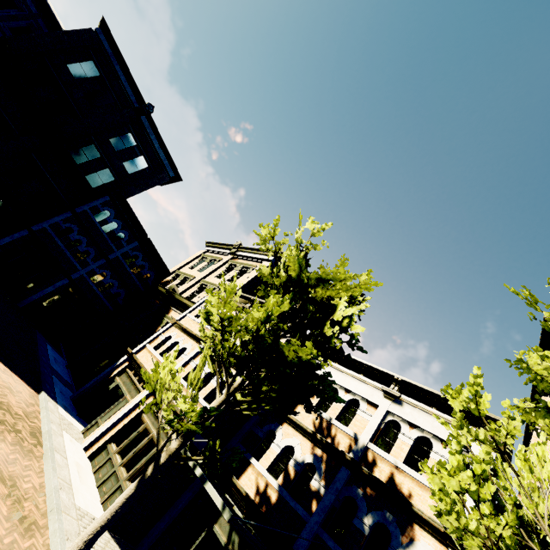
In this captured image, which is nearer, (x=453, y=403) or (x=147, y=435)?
(x=453, y=403)

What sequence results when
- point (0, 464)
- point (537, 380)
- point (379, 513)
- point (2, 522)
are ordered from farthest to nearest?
point (379, 513) > point (0, 464) > point (2, 522) > point (537, 380)

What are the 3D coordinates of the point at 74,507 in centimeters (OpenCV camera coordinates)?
(-548, 635, 751)

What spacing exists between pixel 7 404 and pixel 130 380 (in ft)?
18.3

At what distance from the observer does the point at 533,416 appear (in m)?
4.93

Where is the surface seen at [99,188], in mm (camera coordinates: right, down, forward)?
(-13730, -6747, 21484)

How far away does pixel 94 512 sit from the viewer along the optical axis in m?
8.23

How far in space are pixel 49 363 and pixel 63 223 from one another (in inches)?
404

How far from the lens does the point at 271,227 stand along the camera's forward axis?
956 cm

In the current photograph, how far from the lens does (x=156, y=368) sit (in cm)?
688

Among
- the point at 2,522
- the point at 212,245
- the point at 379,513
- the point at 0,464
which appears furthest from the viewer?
the point at 212,245

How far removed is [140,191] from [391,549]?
25815 millimetres

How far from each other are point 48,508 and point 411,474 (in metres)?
9.69

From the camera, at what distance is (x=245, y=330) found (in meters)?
6.92

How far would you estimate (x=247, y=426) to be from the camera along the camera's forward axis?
11.0m

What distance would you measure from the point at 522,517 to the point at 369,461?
5460 mm

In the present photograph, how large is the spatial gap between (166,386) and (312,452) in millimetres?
5602

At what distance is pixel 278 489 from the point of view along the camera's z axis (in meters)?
8.88

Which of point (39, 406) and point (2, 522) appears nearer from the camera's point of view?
point (2, 522)

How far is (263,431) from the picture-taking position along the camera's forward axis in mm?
10750

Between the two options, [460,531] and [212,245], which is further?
[212,245]

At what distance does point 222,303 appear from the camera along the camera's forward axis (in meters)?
7.05

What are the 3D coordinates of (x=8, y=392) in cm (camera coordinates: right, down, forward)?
(-893, 393, 920)
